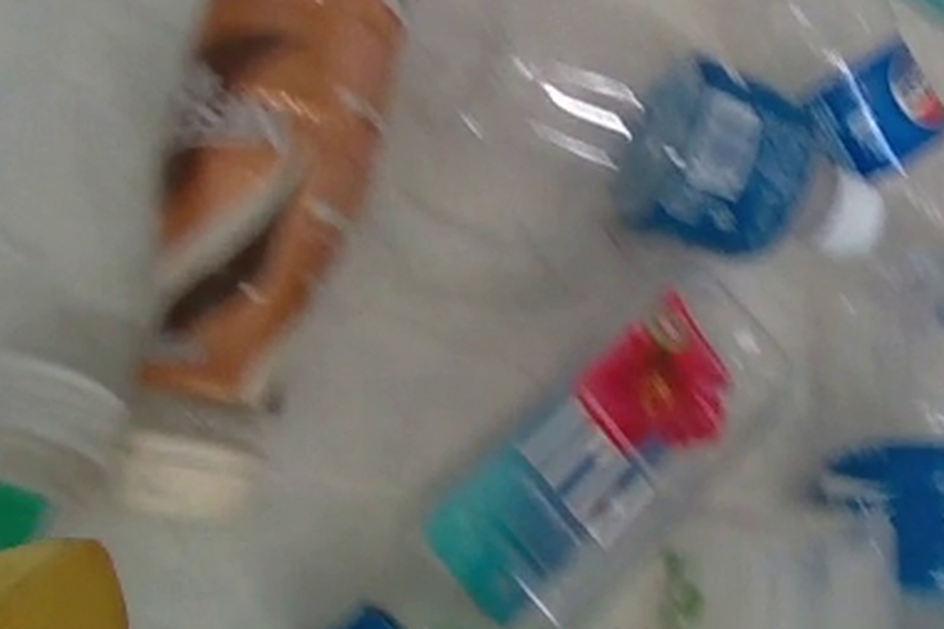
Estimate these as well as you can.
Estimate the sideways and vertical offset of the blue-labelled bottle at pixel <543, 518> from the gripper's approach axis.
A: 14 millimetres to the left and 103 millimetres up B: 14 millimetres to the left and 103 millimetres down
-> B: 14 millimetres to the left and 103 millimetres down
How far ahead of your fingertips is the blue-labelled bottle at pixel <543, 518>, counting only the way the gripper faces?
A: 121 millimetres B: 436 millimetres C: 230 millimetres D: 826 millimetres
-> A: 121 millimetres
